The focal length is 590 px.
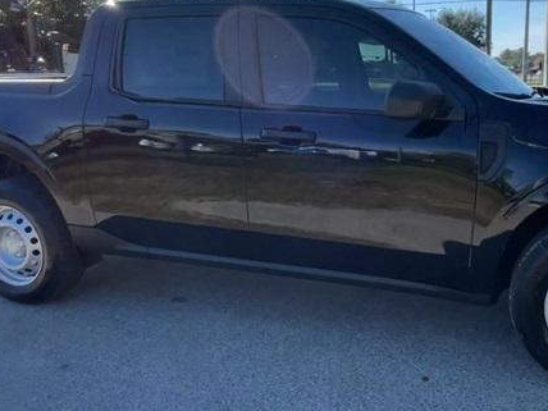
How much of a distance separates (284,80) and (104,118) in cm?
116

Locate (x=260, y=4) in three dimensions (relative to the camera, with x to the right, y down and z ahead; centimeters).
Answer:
(-6, -112, 325)

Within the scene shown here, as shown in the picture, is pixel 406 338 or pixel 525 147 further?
pixel 406 338

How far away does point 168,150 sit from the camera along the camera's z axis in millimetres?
3472

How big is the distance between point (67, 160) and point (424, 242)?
2.23 metres

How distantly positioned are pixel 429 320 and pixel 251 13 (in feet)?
6.74

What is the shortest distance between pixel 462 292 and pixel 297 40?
159 centimetres

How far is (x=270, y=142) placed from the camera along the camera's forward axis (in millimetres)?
3142

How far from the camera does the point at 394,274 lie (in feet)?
9.96

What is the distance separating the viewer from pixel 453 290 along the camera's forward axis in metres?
2.89

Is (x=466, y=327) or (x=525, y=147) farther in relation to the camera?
(x=466, y=327)

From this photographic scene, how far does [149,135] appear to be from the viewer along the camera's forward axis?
3507 mm

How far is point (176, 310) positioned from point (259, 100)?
1508mm

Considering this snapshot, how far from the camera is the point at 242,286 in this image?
418 cm

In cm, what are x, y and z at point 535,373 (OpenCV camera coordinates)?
(131, 84, 279)

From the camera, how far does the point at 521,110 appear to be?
2.57m

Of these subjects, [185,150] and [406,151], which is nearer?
[406,151]

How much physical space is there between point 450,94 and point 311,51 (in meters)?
0.81

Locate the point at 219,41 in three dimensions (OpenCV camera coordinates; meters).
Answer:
(-0.29, -0.92, 3.33)

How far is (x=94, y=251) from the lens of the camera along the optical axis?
401cm

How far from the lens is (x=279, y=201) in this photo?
3205mm
